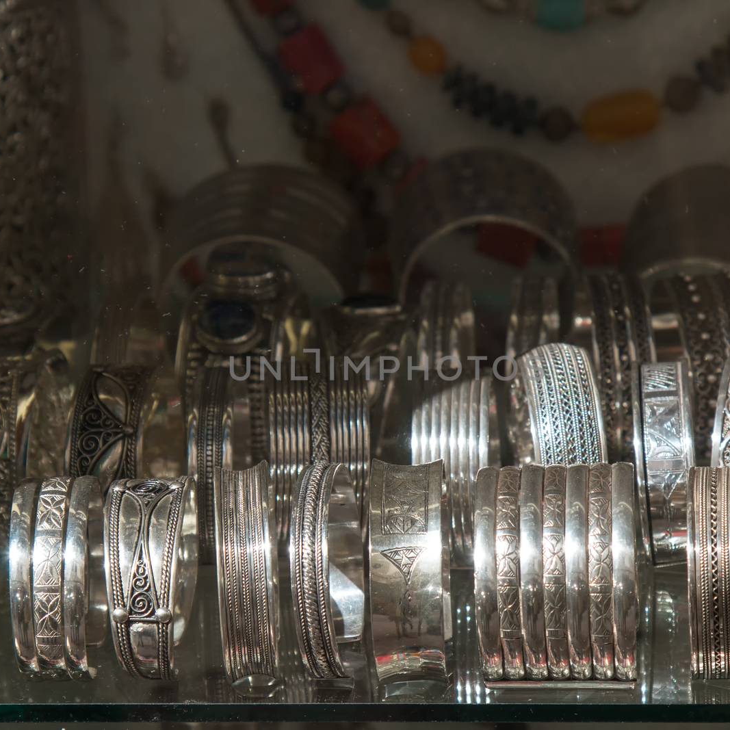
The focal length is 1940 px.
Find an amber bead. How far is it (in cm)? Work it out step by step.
Location: (621, 116)
Opposite edges: (581, 126), (661, 106)
Size in pixels = √((661 − 581)² + (126 − 106)²) = 82 px
Physical size ≈ 2.9 cm
Depth = focal length × physical size / size in pixels = 1940 × 2.9 / 82 = 68.6 cm
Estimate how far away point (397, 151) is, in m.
0.694
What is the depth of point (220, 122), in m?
0.681
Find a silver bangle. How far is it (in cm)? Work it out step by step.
Location: (406, 576)
Opposite edges: (406, 466), (406, 689)
Size in pixels = 689 − 466 = 223 px
Physical size ≈ 6.1 cm
Depth = focal length × physical size / size in pixels = 1940 × 6.1 / 223 = 53.1 cm
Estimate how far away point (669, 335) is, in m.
0.646
